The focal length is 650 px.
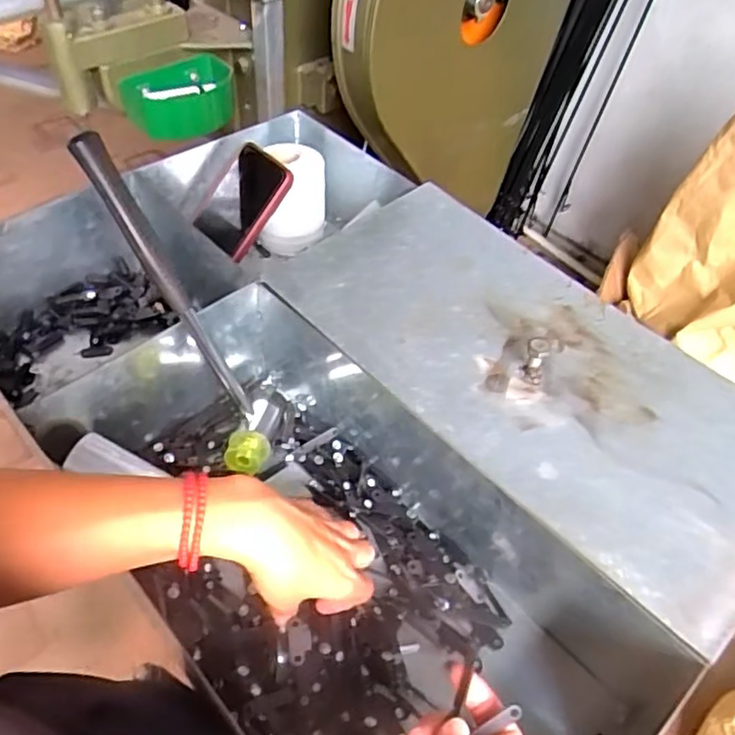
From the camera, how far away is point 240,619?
45.2 cm

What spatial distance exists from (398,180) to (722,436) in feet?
1.26

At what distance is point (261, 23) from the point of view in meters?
0.82

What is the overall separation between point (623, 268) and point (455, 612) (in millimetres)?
1134

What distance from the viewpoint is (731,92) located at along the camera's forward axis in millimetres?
1511

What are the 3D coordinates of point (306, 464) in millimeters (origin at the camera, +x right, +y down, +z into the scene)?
(-52, 82, 547)

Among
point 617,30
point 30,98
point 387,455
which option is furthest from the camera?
point 30,98

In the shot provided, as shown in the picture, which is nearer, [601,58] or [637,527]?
[637,527]

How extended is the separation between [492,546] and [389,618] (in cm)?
9.3

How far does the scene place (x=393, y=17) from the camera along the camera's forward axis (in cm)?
81.0

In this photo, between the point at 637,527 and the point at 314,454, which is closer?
the point at 637,527

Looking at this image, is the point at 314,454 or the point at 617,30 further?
the point at 617,30

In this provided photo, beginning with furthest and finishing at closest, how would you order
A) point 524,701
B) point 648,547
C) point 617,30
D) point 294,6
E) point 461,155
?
point 617,30 → point 461,155 → point 294,6 → point 524,701 → point 648,547

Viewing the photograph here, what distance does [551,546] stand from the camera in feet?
1.63

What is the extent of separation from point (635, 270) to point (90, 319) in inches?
44.50

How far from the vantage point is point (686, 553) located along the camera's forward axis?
1.273 ft

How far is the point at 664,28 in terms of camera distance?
4.893 feet

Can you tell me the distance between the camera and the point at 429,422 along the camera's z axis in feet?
1.47

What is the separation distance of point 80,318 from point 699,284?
44.50 inches

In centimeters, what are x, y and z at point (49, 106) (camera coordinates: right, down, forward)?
(-108.8, -89.4, 222.7)

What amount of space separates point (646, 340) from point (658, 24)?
132.6 cm

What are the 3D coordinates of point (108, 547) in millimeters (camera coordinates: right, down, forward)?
(-133, 92, 334)

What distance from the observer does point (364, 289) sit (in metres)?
0.53
